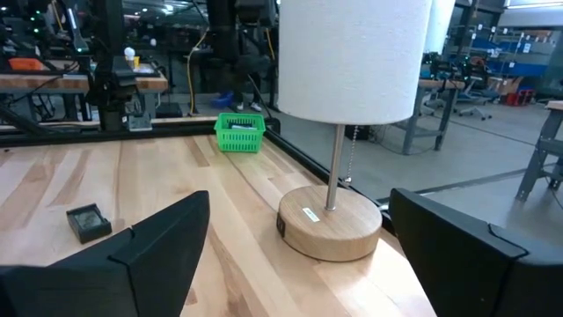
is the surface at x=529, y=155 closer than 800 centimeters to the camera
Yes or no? yes
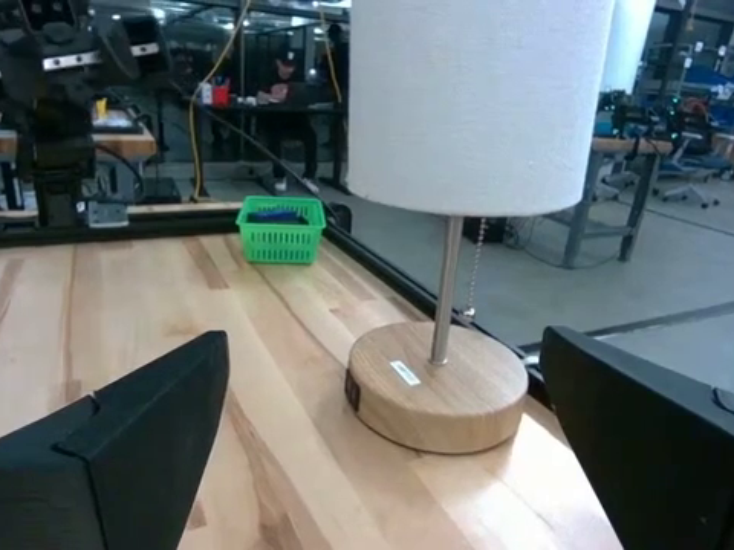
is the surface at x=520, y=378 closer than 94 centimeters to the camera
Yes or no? yes
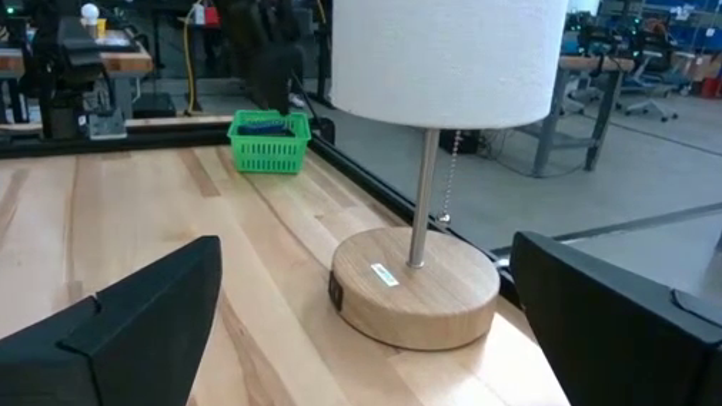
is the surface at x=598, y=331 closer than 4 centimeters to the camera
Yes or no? no
